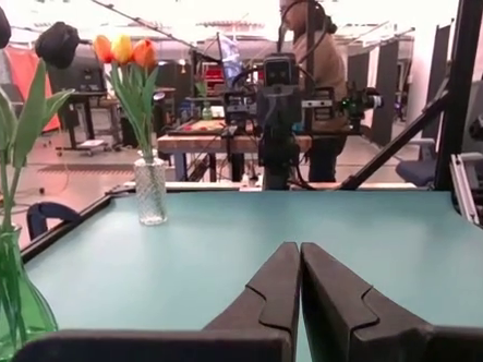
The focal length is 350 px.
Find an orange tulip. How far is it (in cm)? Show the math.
Pixel: (100, 44)
Edges: (100, 35), (104, 62)
Span in the image = sqrt((104 - 100)**2 + (62 - 35)**2) = 27 px
Actual span ~ 4.1 cm
Distance from the camera = focal length * actual span / span in the image = 350 * 4.1 / 27 = 53.1 cm
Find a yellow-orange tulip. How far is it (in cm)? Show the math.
Pixel: (122, 43)
Edges: (122, 35), (122, 63)
Span in the image = 63 - 35 = 28 px
Actual span ~ 4.2 cm
Distance from the camera = focal length * actual span / span in the image = 350 * 4.2 / 28 = 52.5 cm
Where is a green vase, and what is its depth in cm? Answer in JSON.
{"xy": [21, 320], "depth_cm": 31.8}
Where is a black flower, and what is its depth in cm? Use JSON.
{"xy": [57, 43], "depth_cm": 34.3}
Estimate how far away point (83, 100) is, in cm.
576.7
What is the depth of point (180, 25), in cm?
526.8
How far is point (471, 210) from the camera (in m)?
0.671
